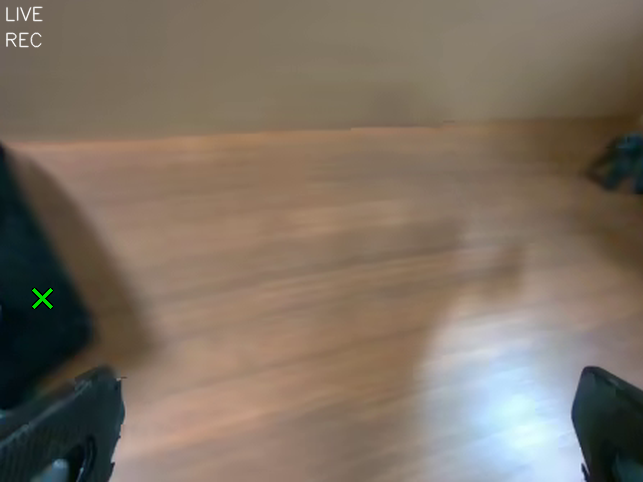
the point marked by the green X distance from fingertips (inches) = 13.8
